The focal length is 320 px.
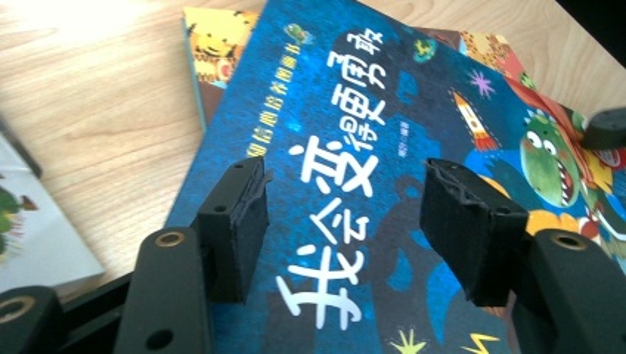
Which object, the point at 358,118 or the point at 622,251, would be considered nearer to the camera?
the point at 358,118

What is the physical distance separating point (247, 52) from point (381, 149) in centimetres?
8.1

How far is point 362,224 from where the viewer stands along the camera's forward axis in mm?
137

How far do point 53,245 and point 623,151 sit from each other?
0.352 meters

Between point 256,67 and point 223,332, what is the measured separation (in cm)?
11.4

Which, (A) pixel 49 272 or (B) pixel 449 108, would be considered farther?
(B) pixel 449 108

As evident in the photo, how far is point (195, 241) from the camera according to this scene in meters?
0.067

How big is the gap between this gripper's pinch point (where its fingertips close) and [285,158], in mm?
35

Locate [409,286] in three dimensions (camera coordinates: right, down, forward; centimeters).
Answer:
(4.0, 4.6, 13.3)

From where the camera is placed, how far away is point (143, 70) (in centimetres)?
16.4

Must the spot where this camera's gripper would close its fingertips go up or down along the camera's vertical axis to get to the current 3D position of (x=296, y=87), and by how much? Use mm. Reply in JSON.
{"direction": "up", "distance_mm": 51}

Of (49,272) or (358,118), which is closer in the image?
(49,272)

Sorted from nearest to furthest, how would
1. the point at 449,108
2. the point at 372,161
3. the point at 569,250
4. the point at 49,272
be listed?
1. the point at 569,250
2. the point at 49,272
3. the point at 372,161
4. the point at 449,108

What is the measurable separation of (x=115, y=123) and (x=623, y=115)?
0.306 meters

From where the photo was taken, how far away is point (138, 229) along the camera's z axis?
5.23 inches

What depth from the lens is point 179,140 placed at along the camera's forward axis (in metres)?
0.155

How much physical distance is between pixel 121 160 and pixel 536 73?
1.161 feet

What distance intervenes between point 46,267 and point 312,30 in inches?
6.18

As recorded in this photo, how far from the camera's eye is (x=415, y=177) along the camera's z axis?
0.158 meters

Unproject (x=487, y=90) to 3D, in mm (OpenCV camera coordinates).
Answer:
(117, -58, 213)

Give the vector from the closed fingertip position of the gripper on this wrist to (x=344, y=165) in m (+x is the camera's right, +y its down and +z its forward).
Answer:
(0.005, -0.013, 0.033)

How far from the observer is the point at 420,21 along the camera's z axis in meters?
0.272

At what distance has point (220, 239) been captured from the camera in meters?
0.071

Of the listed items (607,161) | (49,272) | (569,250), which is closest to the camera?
(569,250)

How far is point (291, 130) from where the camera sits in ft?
0.474

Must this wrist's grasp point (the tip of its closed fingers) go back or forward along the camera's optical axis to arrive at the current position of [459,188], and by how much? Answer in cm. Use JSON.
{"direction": "back", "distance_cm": 3.2}

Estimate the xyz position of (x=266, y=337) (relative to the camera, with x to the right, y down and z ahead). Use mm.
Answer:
(-16, 54, 107)
